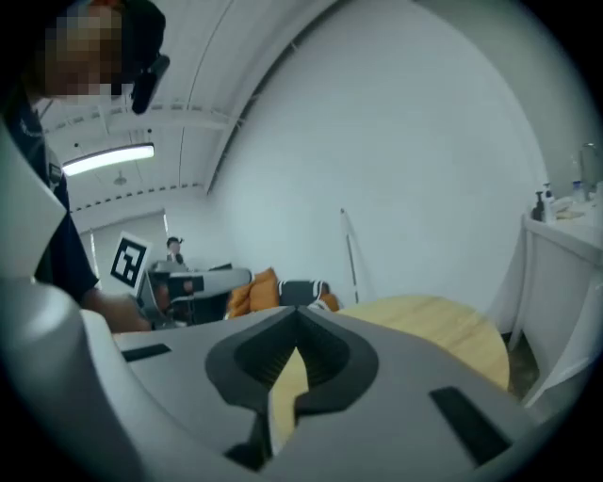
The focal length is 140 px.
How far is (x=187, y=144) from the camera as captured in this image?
152.1 cm

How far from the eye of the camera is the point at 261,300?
1.543 meters

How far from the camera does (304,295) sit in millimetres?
1218

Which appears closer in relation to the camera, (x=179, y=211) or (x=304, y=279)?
(x=304, y=279)

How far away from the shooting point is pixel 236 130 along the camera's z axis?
62.03 inches

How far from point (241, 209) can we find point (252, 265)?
829 mm

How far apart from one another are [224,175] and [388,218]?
238.6 cm

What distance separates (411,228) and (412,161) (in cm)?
35.3

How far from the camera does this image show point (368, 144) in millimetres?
694

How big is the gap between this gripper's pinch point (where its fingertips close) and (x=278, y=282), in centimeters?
153.5

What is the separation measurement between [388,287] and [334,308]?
17.47 inches

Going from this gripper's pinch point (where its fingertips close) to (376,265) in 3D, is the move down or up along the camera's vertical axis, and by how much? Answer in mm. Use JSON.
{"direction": "down", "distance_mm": 114}

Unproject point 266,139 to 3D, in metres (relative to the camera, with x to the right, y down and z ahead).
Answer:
(-0.365, -0.998, 1.248)

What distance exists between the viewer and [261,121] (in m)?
1.232

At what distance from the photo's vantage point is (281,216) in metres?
1.350

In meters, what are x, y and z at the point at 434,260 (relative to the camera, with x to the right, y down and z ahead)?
(0.712, 0.116, 0.602)

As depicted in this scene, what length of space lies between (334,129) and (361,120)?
0.604ft

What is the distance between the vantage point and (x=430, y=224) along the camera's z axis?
591mm

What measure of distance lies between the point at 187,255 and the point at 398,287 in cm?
306.5

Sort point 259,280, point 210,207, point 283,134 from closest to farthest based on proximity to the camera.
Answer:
point 283,134 < point 259,280 < point 210,207

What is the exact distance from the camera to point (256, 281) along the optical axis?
5.508 ft

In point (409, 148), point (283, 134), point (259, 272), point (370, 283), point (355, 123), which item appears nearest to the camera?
point (409, 148)

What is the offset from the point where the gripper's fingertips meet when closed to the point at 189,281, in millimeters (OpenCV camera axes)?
(-127, -1, 34)

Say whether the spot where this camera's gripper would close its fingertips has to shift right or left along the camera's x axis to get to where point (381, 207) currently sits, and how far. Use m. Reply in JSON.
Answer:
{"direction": "right", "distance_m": 0.458}

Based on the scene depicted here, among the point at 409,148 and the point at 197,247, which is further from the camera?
the point at 197,247

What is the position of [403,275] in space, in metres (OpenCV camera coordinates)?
(0.604, 0.219, 0.736)

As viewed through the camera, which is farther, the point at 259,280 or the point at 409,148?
the point at 259,280
